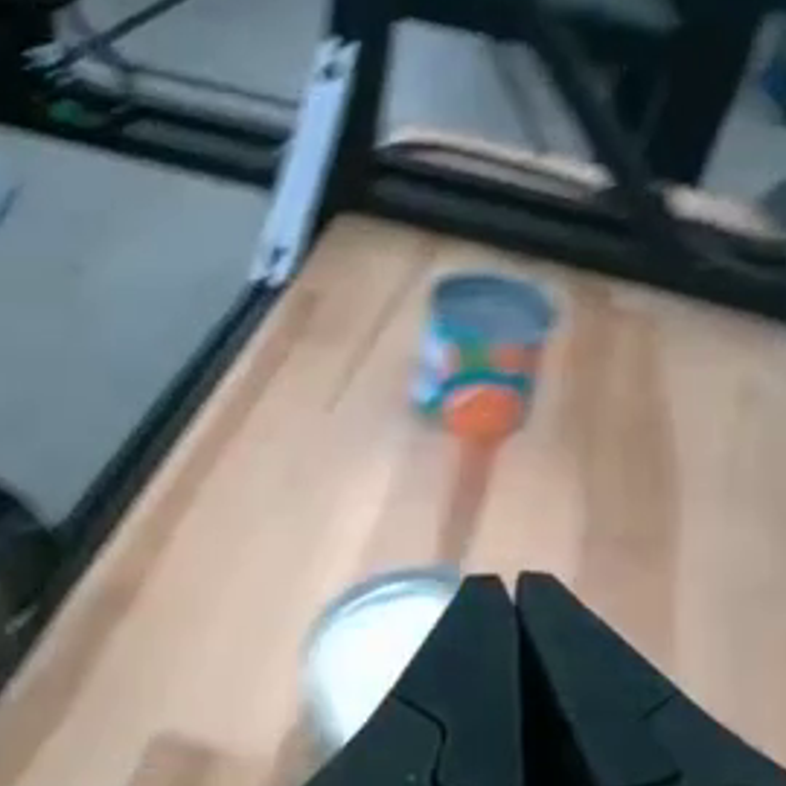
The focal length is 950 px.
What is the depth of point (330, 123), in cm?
57.1
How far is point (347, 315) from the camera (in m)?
0.543
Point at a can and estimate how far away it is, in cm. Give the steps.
Location: (490, 321)
Edges: (465, 438), (500, 276)
Size in pixels = √((500 - 465)² + (438 - 276)²) = 166 px
True size ≈ 8.2 cm
Depth = focal length × true size / size in pixels = 950 × 8.2 / 166 = 46.9 cm
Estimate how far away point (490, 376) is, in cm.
44.9
